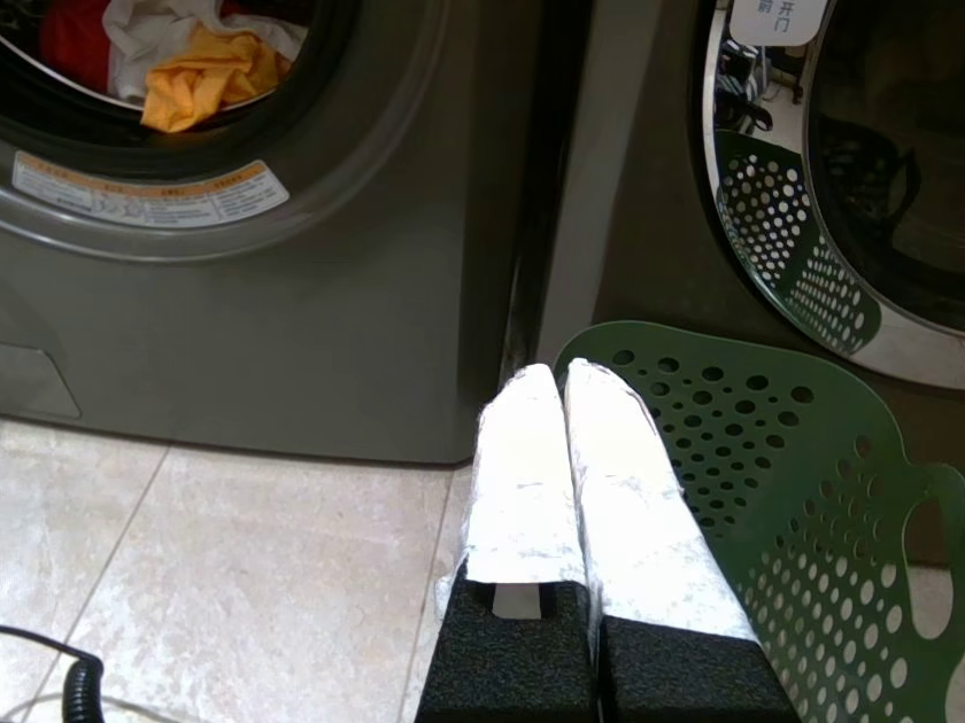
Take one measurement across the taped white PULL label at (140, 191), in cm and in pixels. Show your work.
Physical span ≈ 24.0 cm
Endpoints: (14, 187), (288, 197)
Span in pixels = √((288 − 14)² + (197 − 187)²) = 274 px
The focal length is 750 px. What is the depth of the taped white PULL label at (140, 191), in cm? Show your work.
Depth = focal length × physical span ÷ span in pixels = 750 × 24.0 ÷ 274 = 65.7 cm
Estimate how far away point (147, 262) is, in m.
0.65
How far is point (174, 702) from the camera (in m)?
0.68
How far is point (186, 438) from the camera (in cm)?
84.3
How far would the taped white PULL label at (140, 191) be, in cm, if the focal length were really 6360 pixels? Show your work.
Depth = focal length × physical span ÷ span in pixels = 6360 × 24.0 ÷ 274 = 557.1 cm
